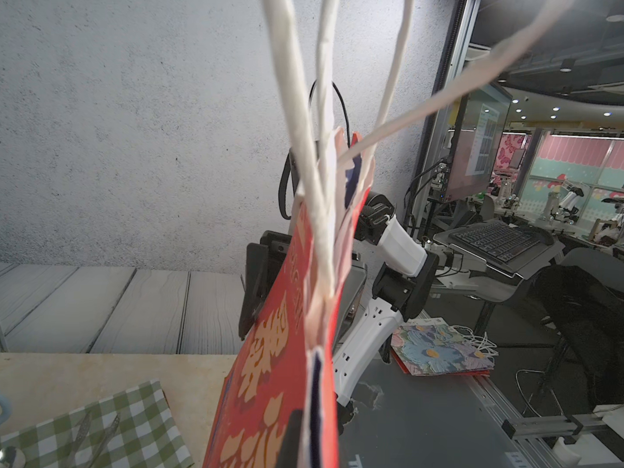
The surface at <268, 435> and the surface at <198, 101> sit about 0.65 m from each other.
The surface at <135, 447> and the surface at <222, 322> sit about 0.32 m from each other.
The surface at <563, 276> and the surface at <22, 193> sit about 2.02 m from each other.
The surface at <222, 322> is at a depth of 0.79 m.
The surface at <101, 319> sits 0.72 m from the camera.
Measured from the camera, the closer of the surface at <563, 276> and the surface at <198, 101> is the surface at <198, 101>.
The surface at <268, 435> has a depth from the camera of 0.10 m.
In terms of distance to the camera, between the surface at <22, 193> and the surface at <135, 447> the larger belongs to the surface at <22, 193>.
